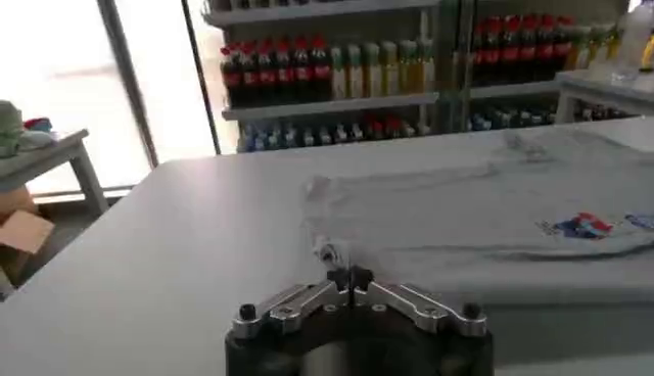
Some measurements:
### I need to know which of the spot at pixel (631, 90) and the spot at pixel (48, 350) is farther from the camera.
spot at pixel (631, 90)

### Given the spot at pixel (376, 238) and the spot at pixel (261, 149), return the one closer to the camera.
spot at pixel (376, 238)

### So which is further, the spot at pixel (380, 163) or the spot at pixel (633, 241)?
spot at pixel (380, 163)

